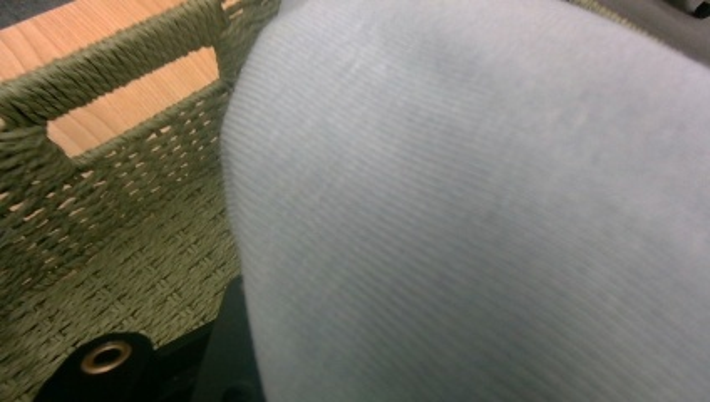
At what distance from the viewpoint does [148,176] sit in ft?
0.66

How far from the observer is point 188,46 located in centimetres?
15.5

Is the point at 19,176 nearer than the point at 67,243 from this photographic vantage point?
Yes

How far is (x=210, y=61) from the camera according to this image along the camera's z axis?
28.7 centimetres

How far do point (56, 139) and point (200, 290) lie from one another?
15.2 centimetres

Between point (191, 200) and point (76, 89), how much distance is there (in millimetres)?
107

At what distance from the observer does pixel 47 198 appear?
0.16m

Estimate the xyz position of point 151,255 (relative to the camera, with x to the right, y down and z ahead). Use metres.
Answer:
(-0.119, 0.032, 0.212)

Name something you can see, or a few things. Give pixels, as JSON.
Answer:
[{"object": "cloth", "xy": [468, 208]}]

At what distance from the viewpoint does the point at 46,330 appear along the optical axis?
0.19 metres

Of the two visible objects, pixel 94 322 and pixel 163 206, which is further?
pixel 163 206

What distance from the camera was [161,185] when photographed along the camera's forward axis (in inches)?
8.55

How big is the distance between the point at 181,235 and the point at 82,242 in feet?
0.16

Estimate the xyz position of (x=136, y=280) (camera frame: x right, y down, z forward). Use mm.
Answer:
(-124, 45, 205)

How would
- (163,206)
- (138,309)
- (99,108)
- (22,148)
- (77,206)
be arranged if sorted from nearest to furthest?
1. (22,148)
2. (77,206)
3. (138,309)
4. (163,206)
5. (99,108)

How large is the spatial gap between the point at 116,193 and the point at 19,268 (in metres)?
0.06

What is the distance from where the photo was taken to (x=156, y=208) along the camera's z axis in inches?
8.90

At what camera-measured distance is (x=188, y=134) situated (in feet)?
0.66
